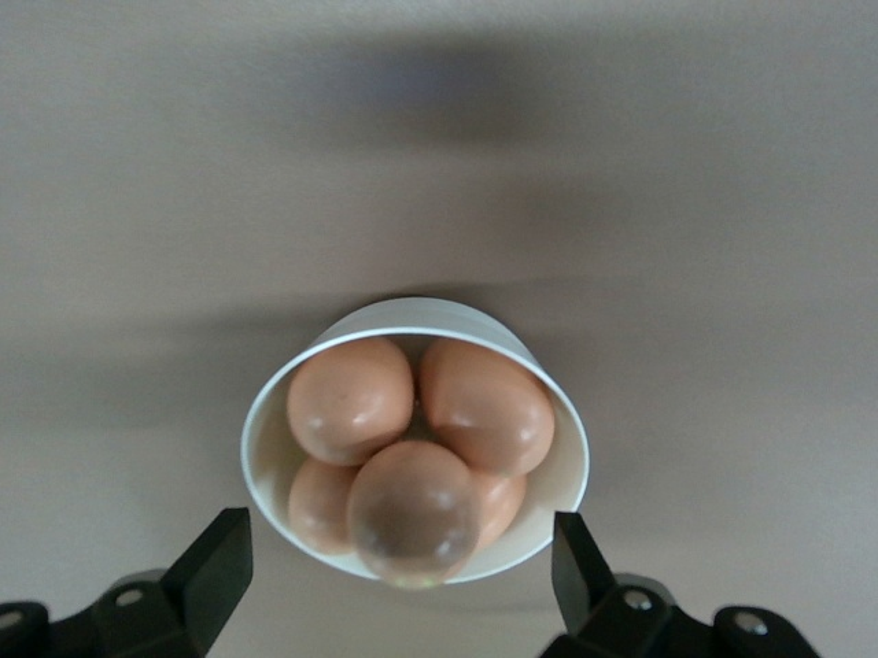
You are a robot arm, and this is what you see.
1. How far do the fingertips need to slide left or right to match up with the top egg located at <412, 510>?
0.2 centimetres to the right, roughly.
